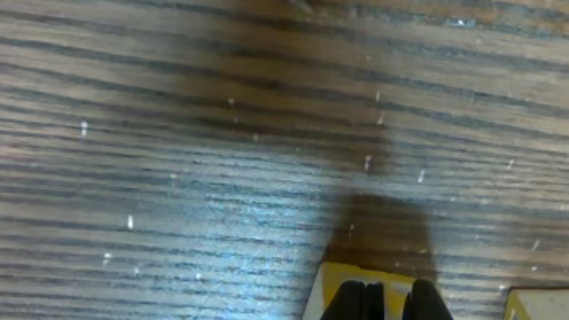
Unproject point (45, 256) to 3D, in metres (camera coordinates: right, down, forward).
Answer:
(-0.052, 0.021, 0.128)

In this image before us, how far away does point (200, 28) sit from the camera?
0.11 m

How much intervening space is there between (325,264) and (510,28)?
6.8 centimetres

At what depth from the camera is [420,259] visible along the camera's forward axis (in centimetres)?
12.5

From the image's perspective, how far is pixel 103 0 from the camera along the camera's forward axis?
0.10 m

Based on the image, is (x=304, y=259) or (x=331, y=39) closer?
(x=331, y=39)

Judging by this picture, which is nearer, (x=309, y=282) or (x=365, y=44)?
(x=365, y=44)

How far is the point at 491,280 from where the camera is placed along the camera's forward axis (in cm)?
12.6

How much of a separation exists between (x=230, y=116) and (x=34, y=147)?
0.133ft

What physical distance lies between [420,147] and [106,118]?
66 millimetres

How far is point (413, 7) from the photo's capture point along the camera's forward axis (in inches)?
3.99

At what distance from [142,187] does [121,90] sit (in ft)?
0.07

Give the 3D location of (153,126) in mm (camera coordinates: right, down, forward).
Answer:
(-27, -7, 114)

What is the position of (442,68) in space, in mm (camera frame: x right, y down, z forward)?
(33, -19, 106)

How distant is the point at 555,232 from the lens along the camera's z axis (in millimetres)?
120

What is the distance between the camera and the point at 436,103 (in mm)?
109

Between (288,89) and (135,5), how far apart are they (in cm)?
3.3

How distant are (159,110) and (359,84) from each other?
0.04 meters

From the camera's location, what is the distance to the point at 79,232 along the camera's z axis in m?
0.12

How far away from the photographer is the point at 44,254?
128 millimetres

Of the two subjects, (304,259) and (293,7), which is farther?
(304,259)
